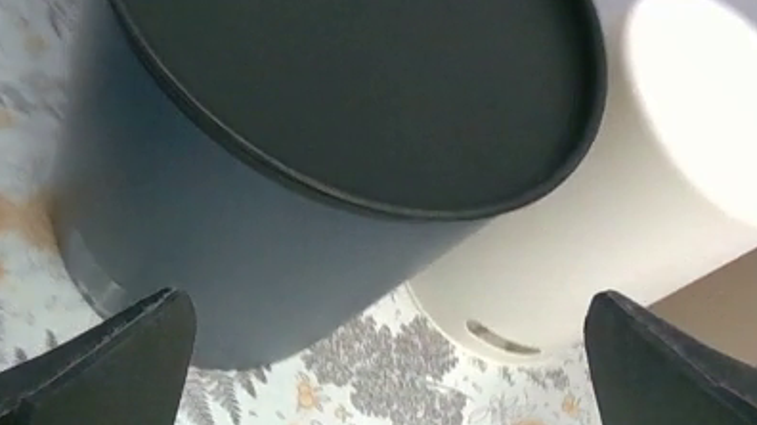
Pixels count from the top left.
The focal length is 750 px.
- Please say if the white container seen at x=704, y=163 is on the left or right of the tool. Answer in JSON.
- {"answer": "right"}
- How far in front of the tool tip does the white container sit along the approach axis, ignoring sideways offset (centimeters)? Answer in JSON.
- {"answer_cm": 18.4}
